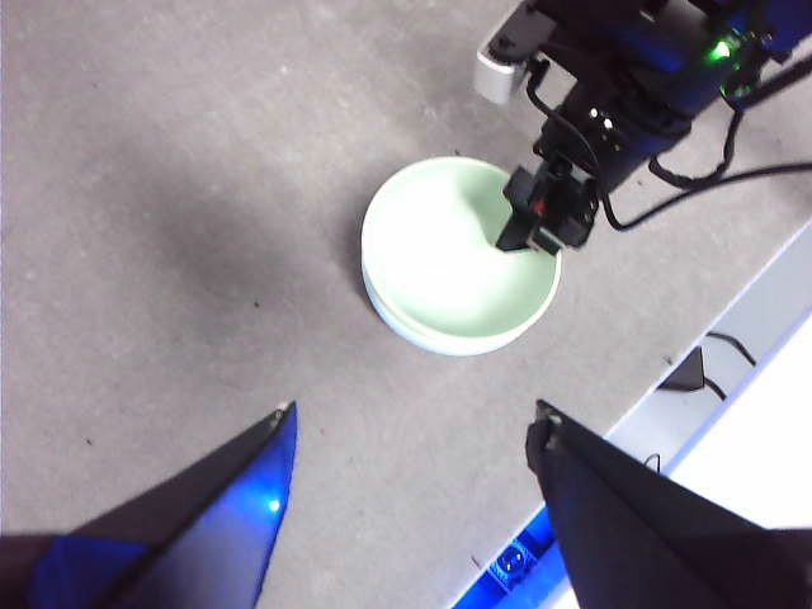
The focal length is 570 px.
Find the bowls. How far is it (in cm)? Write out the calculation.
Position in the image: (438, 260)
Endpoints: (396, 172), (508, 343)
Size in pixels = sqrt((508 - 396)^2 + (343 - 172)^2) = 204 px
Physical size: about 14.7 cm
Distance from the camera = focal length * physical size / size in pixels = 570 * 14.7 / 204 = 41.1 cm
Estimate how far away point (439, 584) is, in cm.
40.1
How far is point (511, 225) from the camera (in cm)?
41.7
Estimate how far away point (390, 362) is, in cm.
44.5
